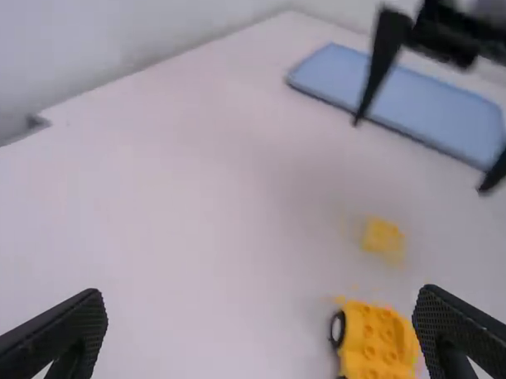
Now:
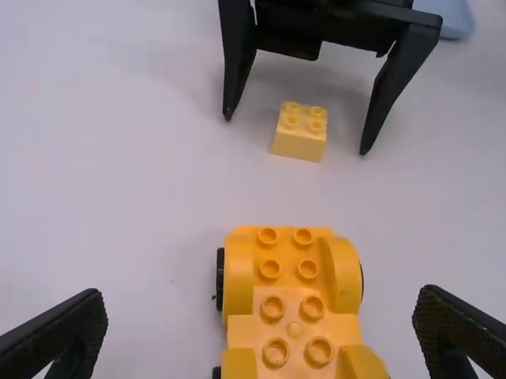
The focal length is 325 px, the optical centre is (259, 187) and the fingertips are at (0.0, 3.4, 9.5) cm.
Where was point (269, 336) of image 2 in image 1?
[368, 367]
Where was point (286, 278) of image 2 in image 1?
[377, 337]
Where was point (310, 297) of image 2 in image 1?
[390, 351]
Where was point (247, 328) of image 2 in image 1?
[357, 359]
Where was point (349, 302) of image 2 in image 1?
[411, 358]
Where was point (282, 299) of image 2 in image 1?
[375, 349]
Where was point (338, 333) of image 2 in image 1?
[404, 374]
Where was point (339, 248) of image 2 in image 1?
[406, 326]
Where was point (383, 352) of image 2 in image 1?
out of view
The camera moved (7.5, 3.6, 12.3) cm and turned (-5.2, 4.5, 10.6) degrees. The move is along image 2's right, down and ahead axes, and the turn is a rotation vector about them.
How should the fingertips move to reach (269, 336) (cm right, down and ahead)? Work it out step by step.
In image 1: (368, 367)
Lens distortion: small
Corrected for the turn = (368, 367) rotated by (5.2, -4.5, -10.6) degrees = (363, 307)
Disparity in x = 363 - 269 = 94 px
Pixels from centre = 363 - 259 = 104 px
Depth = (focal length × move right - pixels from centre × move ahead) / disparity = (325 × 7.5 - 104 × 12.3) / 94 = (2437.5 - 1279.2) / 94 = 1158.3 / 94 = 12.3 cm
Right of the camera = (x - centre x) × depth / focal length = (269 - 259) × 12.3 / 325 = 0.4 cm
Down from the camera = (y - centre y) × depth / focal length = (336 - 187) × 12.3 / 325 = 5.6 cm
Offset = (right, down, depth) - fingertips = (0.4, 5.6, 12.3) - (0.0, 3.4, 9.5) = (0.4, 2.2, 2.8) cm
Between the fingers? no
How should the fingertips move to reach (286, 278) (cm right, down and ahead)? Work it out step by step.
In image 1: (377, 337)
Lens distortion: small
Corrected for the turn = (377, 337) rotated by (5.2, -4.5, -10.6) degrees = (367, 279)
Disparity in x = 367 - 286 = 81 px
Pixels from centre = 367 - 259 = 108 px
Depth = (focal length × move right - pixels from centre × move ahead) / disparity = (325 × 7.5 - 108 × 12.3) / 81 = (2437.5 - 1328.4) / 81 = 1109.1 / 81 = 13.7 cm
Right of the camera = (x - centre x) × depth / focal length = (286 - 259) × 13.7 / 325 = 1.1 cm
Down from the camera = (y - centre y) × depth / focal length = (278 - 187) × 13.7 / 325 = 3.8 cm
Offset = (right, down, depth) - fingertips = (1.1, 3.8, 13.7) - (0.0, 3.4, 9.5) = (1.1, 0.4, 4.2) cm
Between the fingers? no
